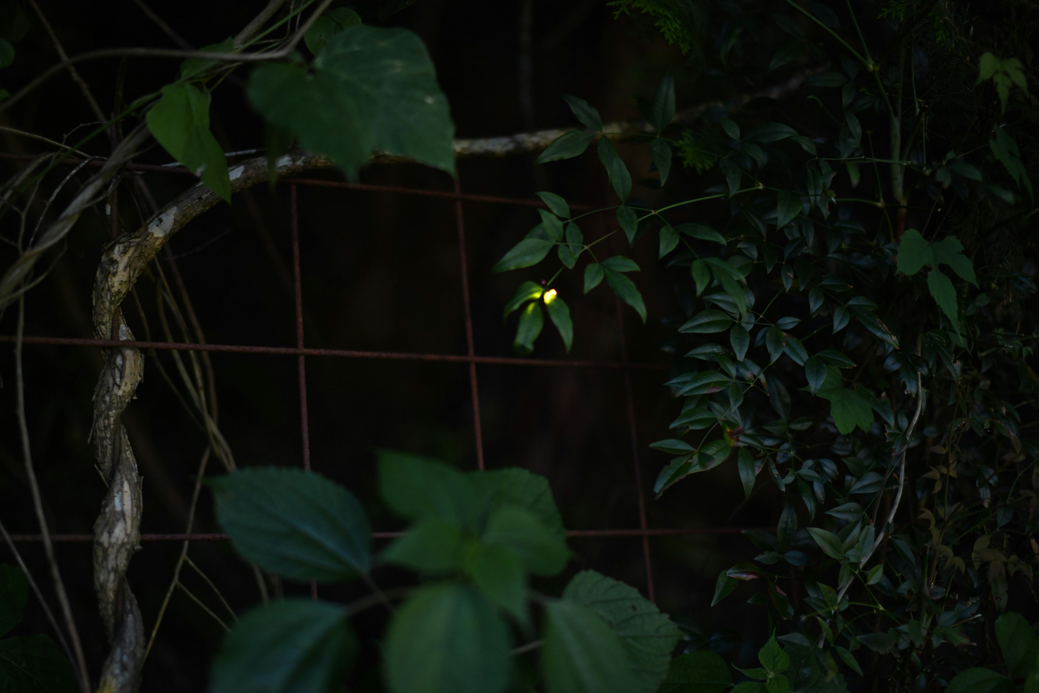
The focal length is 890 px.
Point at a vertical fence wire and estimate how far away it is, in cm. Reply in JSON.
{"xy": [298, 333], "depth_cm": 78.8}
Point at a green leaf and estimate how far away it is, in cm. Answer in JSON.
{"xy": [293, 523], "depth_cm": 48.6}
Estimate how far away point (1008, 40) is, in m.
0.80
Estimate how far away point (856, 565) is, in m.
0.72
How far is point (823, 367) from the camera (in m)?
0.73
